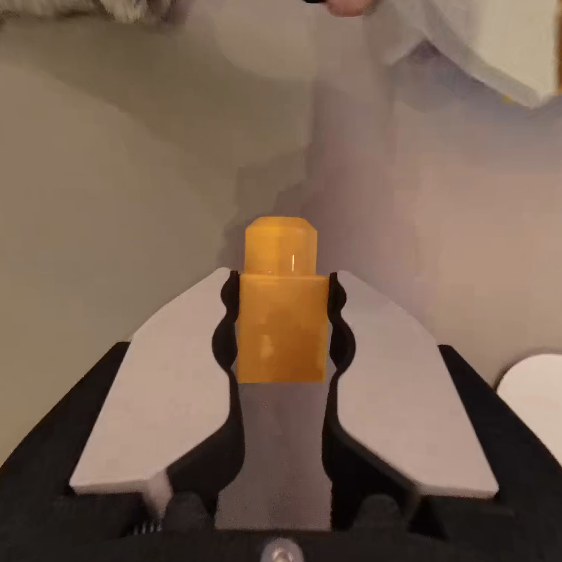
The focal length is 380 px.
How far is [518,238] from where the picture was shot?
204mm

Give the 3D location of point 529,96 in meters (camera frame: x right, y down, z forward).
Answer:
(0.056, -0.041, 0.088)

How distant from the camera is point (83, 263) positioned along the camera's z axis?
7.84 inches

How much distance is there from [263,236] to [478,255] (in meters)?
0.130

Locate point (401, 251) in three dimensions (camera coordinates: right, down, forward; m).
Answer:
(0.064, -0.015, 0.202)

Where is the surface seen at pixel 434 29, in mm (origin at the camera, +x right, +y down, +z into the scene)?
(35, -57, 89)

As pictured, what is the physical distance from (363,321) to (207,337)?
4.1 cm

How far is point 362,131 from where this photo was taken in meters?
0.225

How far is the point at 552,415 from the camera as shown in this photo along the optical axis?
172mm

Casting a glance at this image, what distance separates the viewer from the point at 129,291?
194 mm

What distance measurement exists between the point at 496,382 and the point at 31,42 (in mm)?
333

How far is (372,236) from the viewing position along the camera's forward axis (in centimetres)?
20.4

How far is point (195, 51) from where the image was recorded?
24.3cm

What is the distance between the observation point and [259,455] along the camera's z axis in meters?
0.169

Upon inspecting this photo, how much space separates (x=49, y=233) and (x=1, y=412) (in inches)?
3.62

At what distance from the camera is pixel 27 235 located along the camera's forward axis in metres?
0.204
